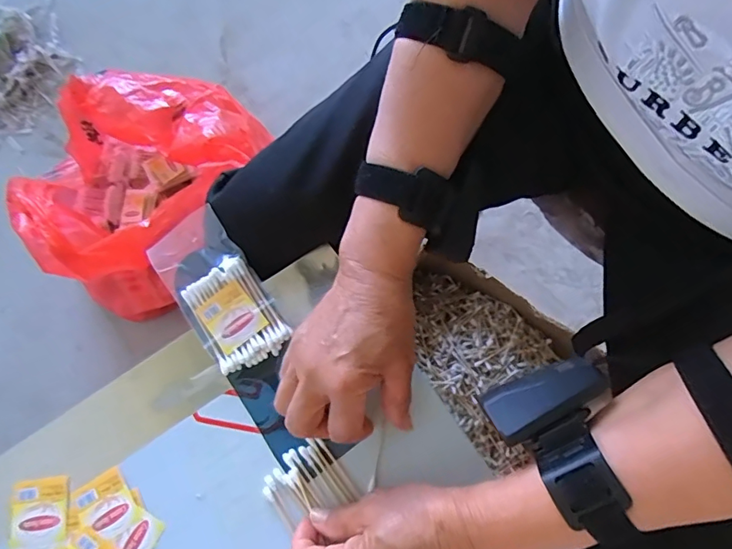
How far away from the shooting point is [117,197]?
77.5 cm

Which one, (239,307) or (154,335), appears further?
(154,335)

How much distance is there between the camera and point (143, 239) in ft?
2.013

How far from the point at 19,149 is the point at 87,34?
1.080ft

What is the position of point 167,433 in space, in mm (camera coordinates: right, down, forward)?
(-149, 120, 355)

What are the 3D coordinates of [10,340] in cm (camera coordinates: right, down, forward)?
(-63.0, 11.7, 83.7)

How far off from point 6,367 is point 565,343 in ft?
3.066

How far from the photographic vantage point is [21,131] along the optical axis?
0.950 metres

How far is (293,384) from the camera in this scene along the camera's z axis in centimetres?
32.1

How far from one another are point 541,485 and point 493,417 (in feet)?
0.142

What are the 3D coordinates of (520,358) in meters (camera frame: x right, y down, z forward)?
(0.236, 0.128, 0.721)

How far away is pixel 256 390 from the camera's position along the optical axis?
36.4cm

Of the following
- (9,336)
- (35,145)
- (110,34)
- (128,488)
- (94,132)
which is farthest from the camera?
(110,34)

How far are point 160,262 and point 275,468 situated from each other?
0.183m

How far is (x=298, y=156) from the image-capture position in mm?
364

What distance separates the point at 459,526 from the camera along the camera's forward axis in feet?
0.911

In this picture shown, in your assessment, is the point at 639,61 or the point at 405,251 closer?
the point at 639,61

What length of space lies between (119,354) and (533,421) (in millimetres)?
843

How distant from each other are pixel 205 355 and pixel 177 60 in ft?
3.890

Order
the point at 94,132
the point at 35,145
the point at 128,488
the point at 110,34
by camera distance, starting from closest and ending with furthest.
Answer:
the point at 128,488 → the point at 94,132 → the point at 35,145 → the point at 110,34

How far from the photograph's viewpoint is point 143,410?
1.179ft

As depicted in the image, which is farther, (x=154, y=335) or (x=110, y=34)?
(x=110, y=34)

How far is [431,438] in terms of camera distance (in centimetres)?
35.6
